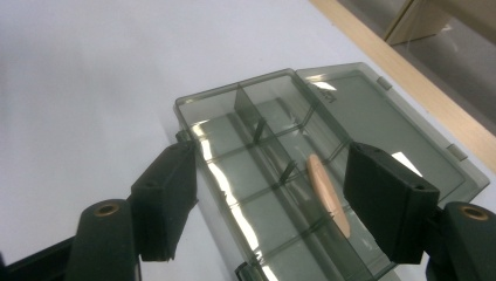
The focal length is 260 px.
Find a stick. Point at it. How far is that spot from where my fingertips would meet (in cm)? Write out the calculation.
Where the fingertips would meet: pixel (267, 155), depth ≈ 11.2 cm
Stick: pixel (329, 193), depth ≈ 22.8 cm
Ahead = object depth − fingertip depth = 22.8 − 11.2 = 11.6 cm
Right of the fingertips ≈ 6.5 cm
Down from the fingertips ≈ 4.1 cm
Distance = √(ahead² + right² + down²) = √(11.6² + 6.5² + 4.1²) = 13.9 cm
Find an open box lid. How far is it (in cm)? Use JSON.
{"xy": [374, 117], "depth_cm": 30.2}
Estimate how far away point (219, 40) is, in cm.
34.4
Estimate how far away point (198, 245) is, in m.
0.20
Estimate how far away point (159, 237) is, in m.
0.07
